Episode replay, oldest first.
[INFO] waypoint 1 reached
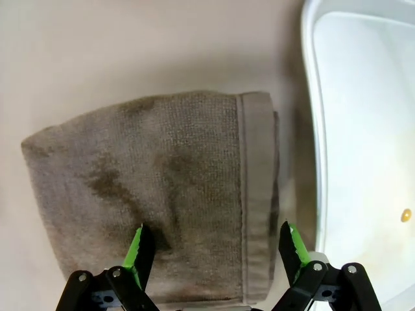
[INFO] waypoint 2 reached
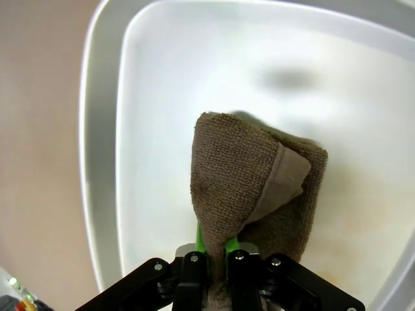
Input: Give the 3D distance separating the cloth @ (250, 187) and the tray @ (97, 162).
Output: 0.119 meters.
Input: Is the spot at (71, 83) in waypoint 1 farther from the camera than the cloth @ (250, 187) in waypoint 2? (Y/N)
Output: Y.
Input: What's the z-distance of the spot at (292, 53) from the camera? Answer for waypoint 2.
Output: 0.129 meters.
